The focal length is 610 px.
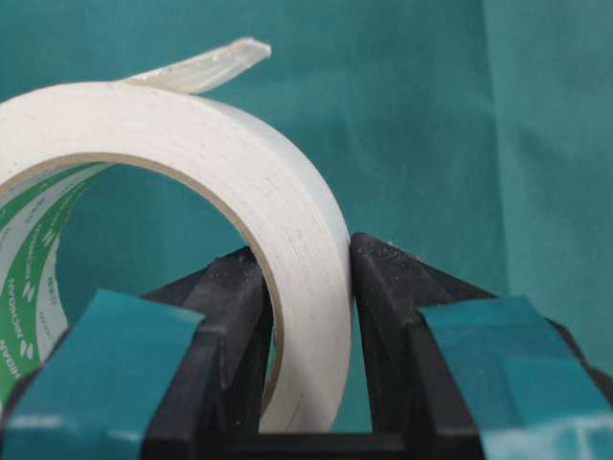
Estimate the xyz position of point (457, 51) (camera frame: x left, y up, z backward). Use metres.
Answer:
(-0.083, 0.090, -0.313)

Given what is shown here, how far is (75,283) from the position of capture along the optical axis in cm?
31.7

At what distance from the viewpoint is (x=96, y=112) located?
120mm

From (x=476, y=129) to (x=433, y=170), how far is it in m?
0.030

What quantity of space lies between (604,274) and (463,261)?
71mm

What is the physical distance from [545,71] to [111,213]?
235 millimetres

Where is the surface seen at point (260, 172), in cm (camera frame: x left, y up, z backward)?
(0.7, 1.1, -12.2)

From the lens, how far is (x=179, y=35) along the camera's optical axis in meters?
0.320

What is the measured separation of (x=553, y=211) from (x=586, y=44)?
0.289 feet

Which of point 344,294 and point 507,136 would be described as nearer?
point 344,294

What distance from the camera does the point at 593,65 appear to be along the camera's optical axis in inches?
12.24

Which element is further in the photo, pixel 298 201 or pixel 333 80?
pixel 333 80

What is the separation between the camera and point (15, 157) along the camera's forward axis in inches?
4.86

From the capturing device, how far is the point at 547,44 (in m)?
0.312

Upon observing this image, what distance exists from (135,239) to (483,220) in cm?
17.8

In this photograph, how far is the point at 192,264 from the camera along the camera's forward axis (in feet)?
1.018

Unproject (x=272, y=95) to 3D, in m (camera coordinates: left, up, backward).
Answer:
(0.012, 0.068, -0.317)

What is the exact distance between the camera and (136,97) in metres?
0.120

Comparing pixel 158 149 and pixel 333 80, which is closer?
pixel 158 149

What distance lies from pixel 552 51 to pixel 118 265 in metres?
0.249

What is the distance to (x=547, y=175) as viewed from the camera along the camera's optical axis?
1.014 ft
